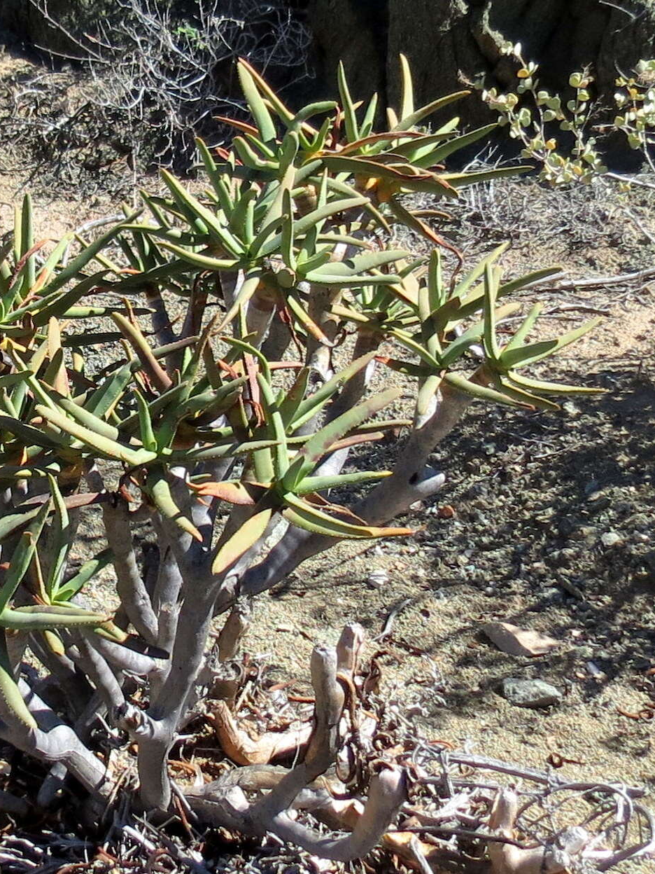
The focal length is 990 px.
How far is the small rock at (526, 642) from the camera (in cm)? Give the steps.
Edges: (482, 627), (558, 647)
Actual size ≈ 21.6 cm
Apparent size = √((558 - 482)² + (647 - 627)²) = 79 px
Depth = focal length × actual size / apparent size = 990 × 21.6 / 79 = 270.7 cm
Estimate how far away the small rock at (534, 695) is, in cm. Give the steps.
Edges: (499, 691), (562, 695)
Actual size ≈ 16.3 cm
Apparent size = √((562 - 499)² + (695 - 691)²) = 63 px
Depth = focal length × actual size / apparent size = 990 × 16.3 / 63 = 256.1 cm
